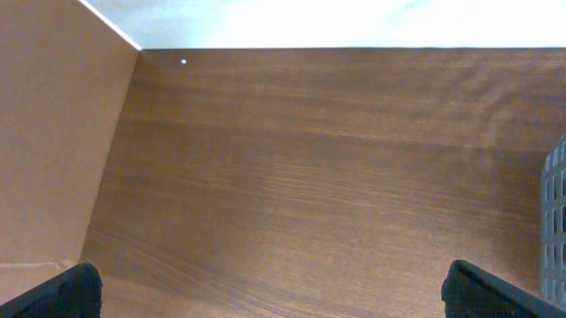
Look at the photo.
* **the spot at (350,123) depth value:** 499 mm
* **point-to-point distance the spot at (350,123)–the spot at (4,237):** 524 mm
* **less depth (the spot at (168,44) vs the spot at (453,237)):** The spot at (453,237)
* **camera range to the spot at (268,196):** 505 mm
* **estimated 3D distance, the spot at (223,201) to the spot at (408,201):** 277 mm
